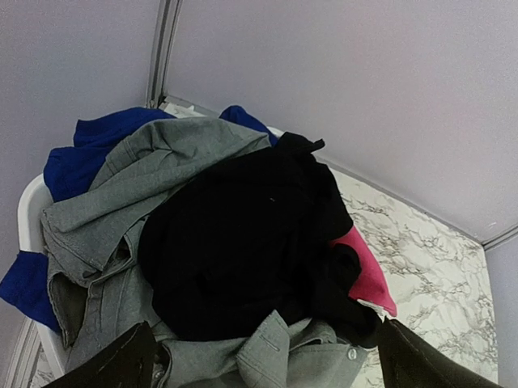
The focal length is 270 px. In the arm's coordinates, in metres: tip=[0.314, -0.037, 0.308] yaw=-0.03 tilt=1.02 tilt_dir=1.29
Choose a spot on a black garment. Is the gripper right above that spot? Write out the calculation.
Black garment: pixel (235, 250)
Going straight down, the gripper lands at: (213, 343)
Offset right in the image ~ 0.010 m
Offset up in the image ~ 0.070 m
Image right, in the arm's axes = (cos(yaw), sin(yaw)) = (cos(-0.03), sin(-0.03)) = (1.000, -0.030)
Image up, in the arm's axes = (-sin(yaw), cos(yaw)) = (0.030, 1.000)
Move = offset right * image right + offset up * image up = 0.010 * (1.000, -0.030) + 0.070 * (0.030, 1.000) = (0.012, 0.070) m
Goal = tip + move = (0.314, -0.037) + (0.012, 0.070) = (0.326, 0.033) m
Distance to move = sqrt(0.012**2 + 0.070**2) = 0.071 m
Lined up (within 0.02 m)? 0.071 >= 0.02, so no
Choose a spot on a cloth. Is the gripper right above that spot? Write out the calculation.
Cloth: pixel (371, 288)
Going straight down, the gripper lands at: (213, 343)
Offset right in the image ~ 0.183 m
Offset up in the image ~ 0.058 m
Image right, in the arm's axes = (cos(yaw), sin(yaw)) = (cos(-0.03), sin(-0.03)) = (1.000, -0.030)
Image up, in the arm's axes = (-sin(yaw), cos(yaw)) = (0.030, 1.000)
Move = offset right * image right + offset up * image up = 0.183 * (1.000, -0.030) + 0.058 * (0.030, 1.000) = (0.185, 0.053) m
Goal = tip + move = (0.314, -0.037) + (0.185, 0.053) = (0.499, 0.016) m
Distance to move = sqrt(0.185**2 + 0.053**2) = 0.192 m
Lined up (within 0.02 m)? 0.192 >= 0.02, so no
